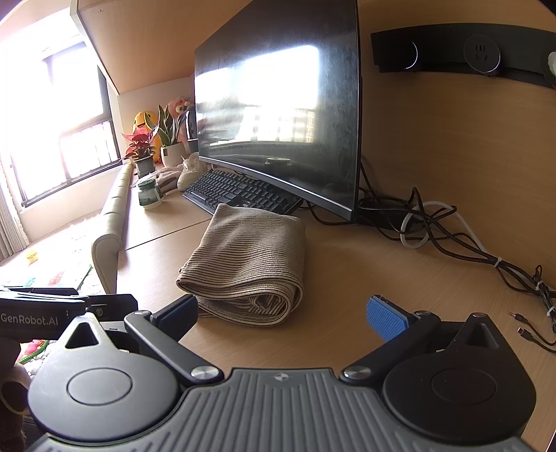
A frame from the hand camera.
depth of the spot at pixel (196, 76) - 68.9 cm
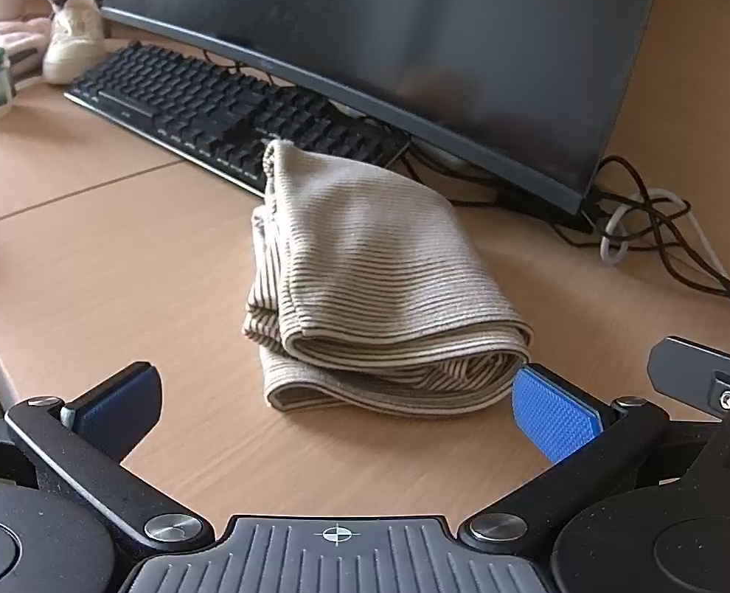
depth of the spot at pixel (299, 426) - 30.6 cm
